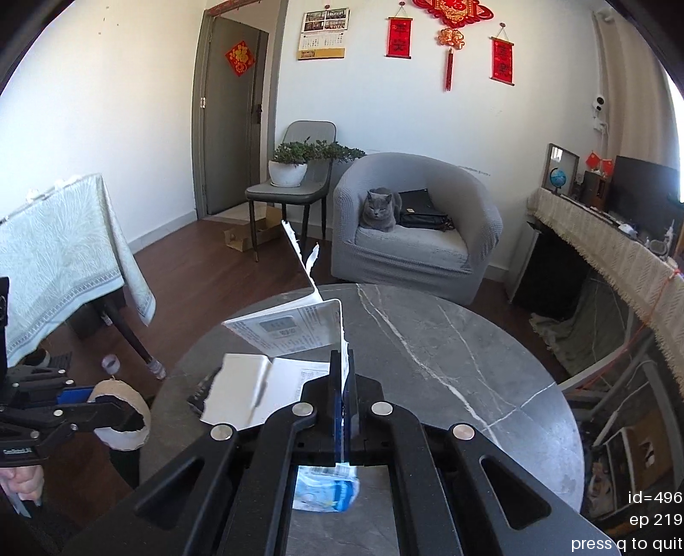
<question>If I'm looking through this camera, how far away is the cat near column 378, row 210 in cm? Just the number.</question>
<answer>98.3</answer>
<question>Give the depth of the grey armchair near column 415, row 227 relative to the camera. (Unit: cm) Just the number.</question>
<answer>114.9</answer>
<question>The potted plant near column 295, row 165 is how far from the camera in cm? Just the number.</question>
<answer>126.8</answer>
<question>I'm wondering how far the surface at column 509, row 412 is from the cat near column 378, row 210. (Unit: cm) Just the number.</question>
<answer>87.9</answer>
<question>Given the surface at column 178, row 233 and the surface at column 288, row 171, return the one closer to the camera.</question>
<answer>surface at column 288, row 171</answer>
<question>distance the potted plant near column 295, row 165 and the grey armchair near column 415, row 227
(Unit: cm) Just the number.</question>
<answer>69.9</answer>
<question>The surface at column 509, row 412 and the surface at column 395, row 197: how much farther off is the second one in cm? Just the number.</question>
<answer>90.5</answer>
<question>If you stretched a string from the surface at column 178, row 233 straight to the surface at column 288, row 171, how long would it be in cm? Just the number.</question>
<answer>123.5</answer>
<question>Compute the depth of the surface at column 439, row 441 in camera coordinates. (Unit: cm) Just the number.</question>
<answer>6.8</answer>
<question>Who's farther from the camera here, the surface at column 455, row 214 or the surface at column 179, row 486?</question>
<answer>surface at column 455, row 214</answer>
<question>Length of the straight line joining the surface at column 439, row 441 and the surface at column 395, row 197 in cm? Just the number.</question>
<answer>117.8</answer>
